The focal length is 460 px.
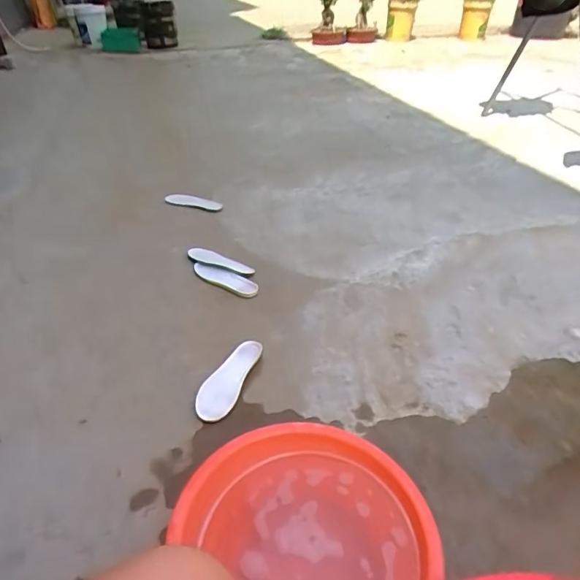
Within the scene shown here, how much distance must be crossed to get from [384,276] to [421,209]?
1.662 ft

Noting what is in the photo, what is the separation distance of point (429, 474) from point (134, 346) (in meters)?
0.769

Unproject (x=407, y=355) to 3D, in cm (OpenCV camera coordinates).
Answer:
(27.5, 15.3, 108.1)

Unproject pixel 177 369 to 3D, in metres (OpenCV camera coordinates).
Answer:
(-0.259, 0.184, 1.068)

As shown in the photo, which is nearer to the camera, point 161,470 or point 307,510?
point 307,510

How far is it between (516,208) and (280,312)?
3.560 feet

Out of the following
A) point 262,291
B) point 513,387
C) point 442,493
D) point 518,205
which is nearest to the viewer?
point 442,493

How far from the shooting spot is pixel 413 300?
4.103ft

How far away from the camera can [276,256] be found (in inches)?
55.97

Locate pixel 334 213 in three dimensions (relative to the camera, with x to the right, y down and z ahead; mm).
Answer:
(160, -276, 1676)

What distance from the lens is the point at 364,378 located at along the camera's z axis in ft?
3.329

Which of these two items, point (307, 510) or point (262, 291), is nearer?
point (307, 510)

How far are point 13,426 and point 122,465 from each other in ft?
0.817

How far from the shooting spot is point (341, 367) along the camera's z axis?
41.23 inches

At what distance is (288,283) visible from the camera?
130.6 centimetres

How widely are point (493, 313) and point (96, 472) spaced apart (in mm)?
985

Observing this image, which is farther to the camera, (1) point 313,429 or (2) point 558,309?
(2) point 558,309

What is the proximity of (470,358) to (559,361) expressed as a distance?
207mm

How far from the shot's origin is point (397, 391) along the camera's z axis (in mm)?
987

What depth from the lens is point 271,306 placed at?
1.226 m

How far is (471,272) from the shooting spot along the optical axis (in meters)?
1.362

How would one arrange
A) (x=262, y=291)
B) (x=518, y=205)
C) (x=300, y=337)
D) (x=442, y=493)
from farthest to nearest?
(x=518, y=205) > (x=262, y=291) > (x=300, y=337) > (x=442, y=493)

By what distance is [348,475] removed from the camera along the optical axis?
72.4 cm
